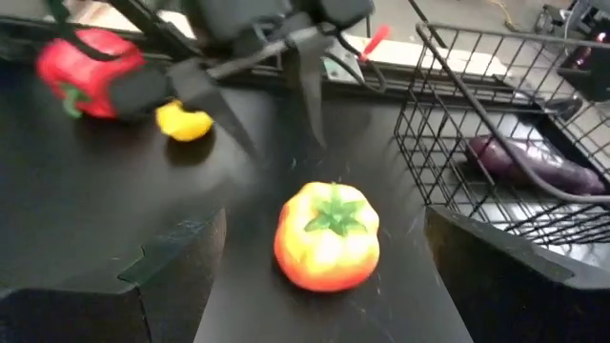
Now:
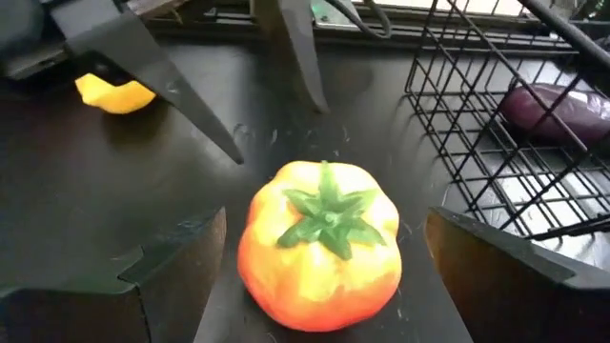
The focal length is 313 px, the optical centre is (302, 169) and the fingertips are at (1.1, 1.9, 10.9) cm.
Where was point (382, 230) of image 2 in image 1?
[367, 225]
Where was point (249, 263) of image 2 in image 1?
[284, 241]
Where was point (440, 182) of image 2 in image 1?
[416, 204]
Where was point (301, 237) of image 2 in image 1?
[318, 226]
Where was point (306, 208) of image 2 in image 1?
[322, 209]
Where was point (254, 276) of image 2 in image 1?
[287, 250]
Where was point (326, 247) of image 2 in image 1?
[334, 232]
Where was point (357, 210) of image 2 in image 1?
[352, 212]
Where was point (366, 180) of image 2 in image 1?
[358, 196]
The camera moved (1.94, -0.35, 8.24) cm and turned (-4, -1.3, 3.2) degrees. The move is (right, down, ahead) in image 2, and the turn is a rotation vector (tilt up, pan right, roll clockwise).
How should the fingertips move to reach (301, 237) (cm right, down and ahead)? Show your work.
Same point in image 1: (318, 226)
Lens distortion: small
Corrected for the turn = (318, 226) rotated by (4, 1.3, -3.2) degrees = (327, 203)
Parallax in y = 203 - 237 = -34 px
Pixels from centre = 203 - 169 = 34 px
Depth = (focal length * move down - pixels from centre * move ahead) / parallax = (313 * (-0.35) - 34 * 8.24) / (-34) = (-109.55 - 280.16) / (-34) = -389.71 / (-34) = 11.5 cm
Right of the camera = (x - centre x) * depth / focal length = (301 - 302) * 11.5 / 313 = 0.0 cm
Down from the camera = (y - centre y) * depth / focal length = (237 - 169) * 11.5 / 313 = 2.5 cm
From the fingertips = (right, down, depth) - fingertips = (0.0, 2.5, 11.5) - (1.1, 1.9, 10.9) = (-1.1, 0.6, 0.6) cm
Between the fingers? yes
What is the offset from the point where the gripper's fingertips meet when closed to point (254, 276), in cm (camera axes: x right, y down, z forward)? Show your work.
Same point in image 1: (287, 250)
Lens distortion: small
Corrected for the turn = (287, 250) rotated by (4, 1.3, -3.2) degrees = (298, 228)
Parallax in y = 228 - 276 = -48 px
Pixels from centre = 228 - 169 = 59 px
Depth = (focal length * move down - pixels from centre * move ahead) / parallax = (313 * (-0.35) - 59 * 8.24) / (-48) = (-109.55 - 486.16) / (-48) = -595.71 / (-48) = 12.4 cm
Right of the camera = (x - centre x) * depth / focal length = (254 - 302) * 12.4 / 313 = -1.9 cm
Down from the camera = (y - centre y) * depth / focal length = (276 - 169) * 12.4 / 313 = 4.2 cm
From the fingertips = (right, down, depth) - fingertips = (-1.9, 4.2, 12.4) - (1.1, 1.9, 10.9) = (-3.0, 2.3, 1.5) cm
Between the fingers? no
